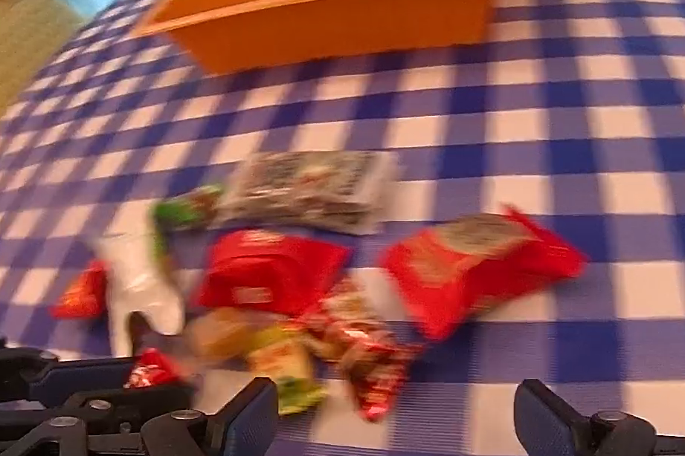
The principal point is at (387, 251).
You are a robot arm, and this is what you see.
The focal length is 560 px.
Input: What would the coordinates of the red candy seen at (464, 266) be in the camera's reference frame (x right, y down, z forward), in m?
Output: [0.025, 0.004, 0.195]
